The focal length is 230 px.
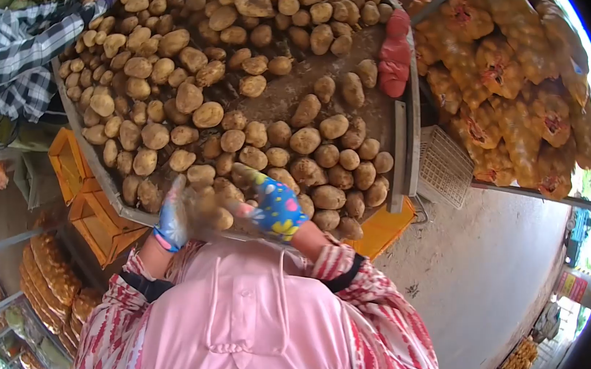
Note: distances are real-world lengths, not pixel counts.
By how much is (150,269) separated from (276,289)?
0.800 feet

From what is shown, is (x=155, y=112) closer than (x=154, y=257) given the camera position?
No

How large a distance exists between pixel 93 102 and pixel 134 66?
0.148 m

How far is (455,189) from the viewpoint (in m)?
1.263

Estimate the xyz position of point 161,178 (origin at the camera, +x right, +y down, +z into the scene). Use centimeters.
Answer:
(-32.3, -1.4, 47.6)

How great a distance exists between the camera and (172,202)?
0.343m

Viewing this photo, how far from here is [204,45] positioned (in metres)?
0.448

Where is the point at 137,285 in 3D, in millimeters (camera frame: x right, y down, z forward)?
(-263, 176, 282)

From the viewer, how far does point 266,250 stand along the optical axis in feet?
1.263

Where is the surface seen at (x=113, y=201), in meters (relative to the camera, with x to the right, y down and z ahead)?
(-0.445, 0.045, 0.418)

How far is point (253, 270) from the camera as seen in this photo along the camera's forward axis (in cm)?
33.1

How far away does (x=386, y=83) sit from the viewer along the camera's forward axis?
51.0 centimetres

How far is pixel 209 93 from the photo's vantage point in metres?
0.482

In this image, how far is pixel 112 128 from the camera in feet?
1.291

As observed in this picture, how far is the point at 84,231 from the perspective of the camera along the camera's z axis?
64.9 cm

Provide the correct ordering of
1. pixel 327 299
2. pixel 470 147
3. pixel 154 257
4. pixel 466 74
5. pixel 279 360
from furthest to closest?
pixel 470 147, pixel 466 74, pixel 154 257, pixel 327 299, pixel 279 360

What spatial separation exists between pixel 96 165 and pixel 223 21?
1.578ft

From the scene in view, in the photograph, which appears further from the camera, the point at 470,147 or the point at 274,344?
the point at 470,147

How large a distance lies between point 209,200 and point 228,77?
1.002 feet

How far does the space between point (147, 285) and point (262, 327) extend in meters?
0.235

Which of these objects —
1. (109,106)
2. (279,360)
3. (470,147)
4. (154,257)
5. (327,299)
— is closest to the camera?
(279,360)

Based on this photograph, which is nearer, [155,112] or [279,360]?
[279,360]

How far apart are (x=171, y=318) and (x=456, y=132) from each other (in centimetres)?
184.9
